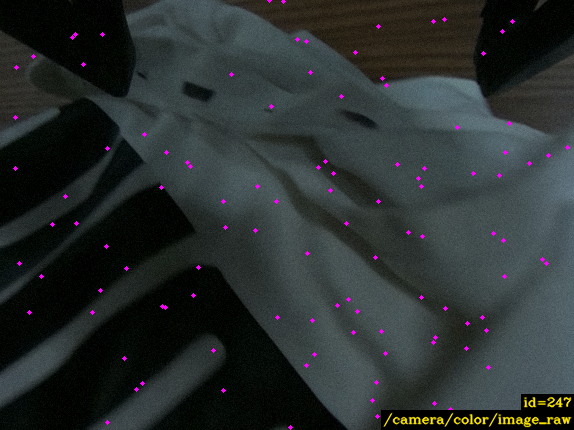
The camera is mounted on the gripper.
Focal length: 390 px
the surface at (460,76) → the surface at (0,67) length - 280 millimeters
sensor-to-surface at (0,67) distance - 257 millimeters
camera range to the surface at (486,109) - 150 millimeters
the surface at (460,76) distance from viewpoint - 162 millimeters
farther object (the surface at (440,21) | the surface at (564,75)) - the surface at (440,21)
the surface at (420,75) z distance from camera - 168 millimeters
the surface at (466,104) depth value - 149 millimeters
